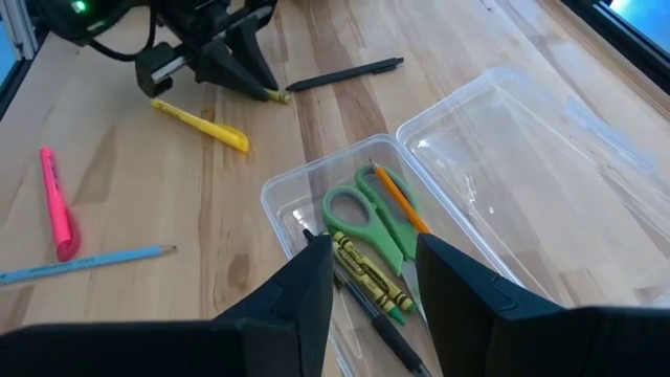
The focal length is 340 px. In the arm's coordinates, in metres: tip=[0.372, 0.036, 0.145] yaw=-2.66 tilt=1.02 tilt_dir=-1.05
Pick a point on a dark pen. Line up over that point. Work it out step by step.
Dark pen: at (382, 325)
Where the gripper would land: (369, 357)
Error right in the picture ≈ 0.010 m
Error up in the picture ≈ 0.019 m
Picture right, in the arm's axes = (cos(yaw), sin(yaw)) = (cos(-2.66), sin(-2.66)) = (-0.886, -0.463)
Picture up, in the arm's axes = (-sin(yaw), cos(yaw)) = (0.463, -0.886)
Move = error right × picture right + error up × picture up = 0.010 × (-0.886, -0.463) + 0.019 × (0.463, -0.886) = (0.000, -0.021) m
Goal = tip + move = (0.372, 0.036) + (0.000, -0.021) = (0.372, 0.015) m
Distance to move = √(0.000² + (-0.021)²) = 0.021 m
Lined up to begin with (within 0.02 m)? 0.021 ≥ 0.02, so no
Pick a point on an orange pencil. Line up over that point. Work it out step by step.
Orange pencil: at (380, 172)
Where the gripper would land: (369, 357)
Error right in the picture ≈ 0.017 m
Error up in the picture ≈ 0.150 m
Picture right, in the arm's axes = (cos(yaw), sin(yaw)) = (cos(-2.66), sin(-2.66)) = (-0.886, -0.463)
Picture up, in the arm's axes = (-sin(yaw), cos(yaw)) = (0.463, -0.886)
Move = error right × picture right + error up × picture up = 0.017 × (-0.886, -0.463) + 0.150 × (0.463, -0.886) = (0.054, -0.141) m
Goal = tip + move = (0.372, 0.036) + (0.054, -0.141) = (0.426, -0.105) m
Distance to move = √(0.054² + (-0.141)²) = 0.151 m
Lined up to begin with (within 0.02 m)? 0.151 ≥ 0.02, so no
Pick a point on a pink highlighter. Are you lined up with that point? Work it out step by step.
Pink highlighter: at (64, 225)
Where the gripper would land: (369, 357)
Error right in the picture ≈ -0.248 m
Error up in the picture ≈ 0.096 m
Picture right, in the arm's axes = (cos(yaw), sin(yaw)) = (cos(-2.66), sin(-2.66)) = (-0.886, -0.463)
Picture up, in the arm's axes = (-sin(yaw), cos(yaw)) = (0.463, -0.886)
Move = error right × picture right + error up × picture up = -0.248 × (-0.886, -0.463) + 0.096 × (0.463, -0.886) = (0.264, 0.030) m
Goal = tip + move = (0.372, 0.036) + (0.264, 0.030) = (0.636, 0.066) m
Distance to move = √(0.264² + 0.030²) = 0.266 m
Lined up (within 0.02 m)? 0.266 ≥ 0.02, so no
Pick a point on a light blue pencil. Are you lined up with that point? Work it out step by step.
Light blue pencil: at (117, 257)
Where the gripper would land: (369, 357)
Error right in the picture ≈ -0.198 m
Error up in the picture ≈ 0.072 m
Picture right, in the arm's axes = (cos(yaw), sin(yaw)) = (cos(-2.66), sin(-2.66)) = (-0.886, -0.463)
Picture up, in the arm's axes = (-sin(yaw), cos(yaw)) = (0.463, -0.886)
Move = error right × picture right + error up × picture up = -0.198 × (-0.886, -0.463) + 0.072 × (0.463, -0.886) = (0.209, 0.028) m
Goal = tip + move = (0.372, 0.036) + (0.209, 0.028) = (0.581, 0.064) m
Distance to move = √(0.209² + 0.028²) = 0.211 m
Lined up (within 0.02 m)? 0.211 ≥ 0.02, so no
